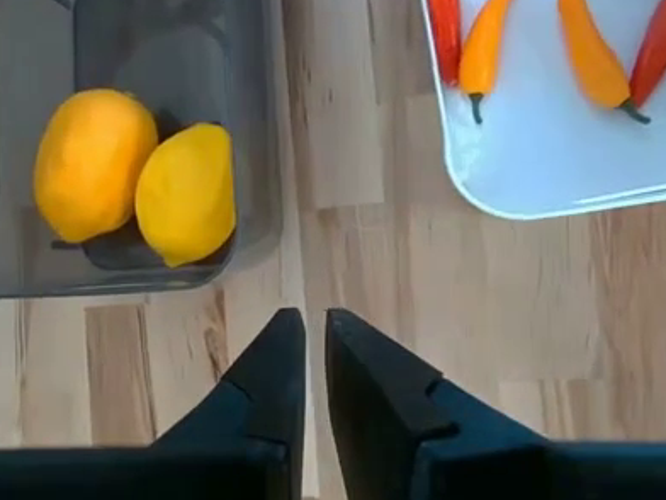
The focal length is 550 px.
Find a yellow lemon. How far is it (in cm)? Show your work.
Position in the image: (186, 213)
Edge pixels: (181, 132), (188, 263)
Size in the image = sqrt((188 - 181)**2 + (263 - 132)**2) = 131 px
Physical size ~ 6.1 cm
Depth = focal length * physical size / size in the image = 550 * 6.1 / 131 = 25.6 cm
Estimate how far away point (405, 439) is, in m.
0.063
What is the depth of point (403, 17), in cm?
27.2
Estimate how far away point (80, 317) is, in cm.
32.1
